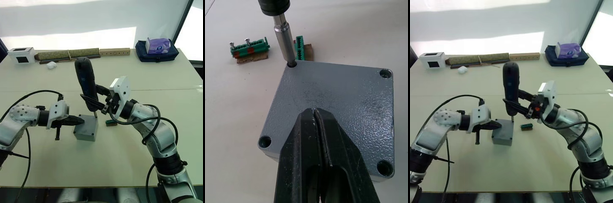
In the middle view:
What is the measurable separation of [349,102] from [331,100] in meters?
0.01

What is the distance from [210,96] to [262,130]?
0.11m

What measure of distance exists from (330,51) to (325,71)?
0.08 meters

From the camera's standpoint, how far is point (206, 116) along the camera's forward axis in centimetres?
15.5

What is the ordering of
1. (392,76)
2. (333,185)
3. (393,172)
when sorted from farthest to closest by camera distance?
(392,76) → (393,172) → (333,185)

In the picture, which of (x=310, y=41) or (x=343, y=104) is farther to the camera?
(x=310, y=41)

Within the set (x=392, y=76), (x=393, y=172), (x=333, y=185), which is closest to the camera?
(x=333, y=185)

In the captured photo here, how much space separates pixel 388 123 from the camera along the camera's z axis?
0.09 meters

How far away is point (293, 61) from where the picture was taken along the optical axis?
0.361 ft

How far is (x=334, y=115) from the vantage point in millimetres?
94

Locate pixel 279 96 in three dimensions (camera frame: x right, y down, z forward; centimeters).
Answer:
(-1.7, -0.3, 10.4)

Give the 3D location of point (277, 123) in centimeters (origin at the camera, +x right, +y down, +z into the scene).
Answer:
(-1.6, 1.3, 9.4)

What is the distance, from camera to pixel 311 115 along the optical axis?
0.292 feet

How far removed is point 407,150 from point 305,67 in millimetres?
91

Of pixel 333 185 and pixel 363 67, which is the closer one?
pixel 333 185

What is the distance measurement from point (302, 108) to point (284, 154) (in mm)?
42

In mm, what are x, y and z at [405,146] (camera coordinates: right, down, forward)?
(69, 32, 119)

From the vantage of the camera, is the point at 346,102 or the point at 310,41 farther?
the point at 310,41

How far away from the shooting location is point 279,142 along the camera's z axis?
3.47 inches

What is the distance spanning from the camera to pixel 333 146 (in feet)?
0.21

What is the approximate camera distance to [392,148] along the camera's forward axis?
8.5 cm

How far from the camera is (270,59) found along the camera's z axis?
0.617 feet

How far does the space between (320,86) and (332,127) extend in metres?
0.04
